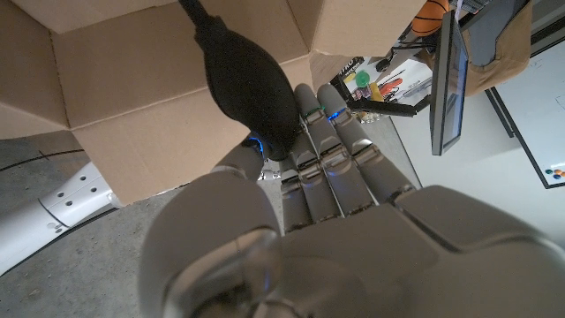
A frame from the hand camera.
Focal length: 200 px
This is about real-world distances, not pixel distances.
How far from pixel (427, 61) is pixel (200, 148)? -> 1439 mm
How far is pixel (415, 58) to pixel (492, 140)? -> 1085 mm
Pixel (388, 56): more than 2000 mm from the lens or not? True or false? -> False
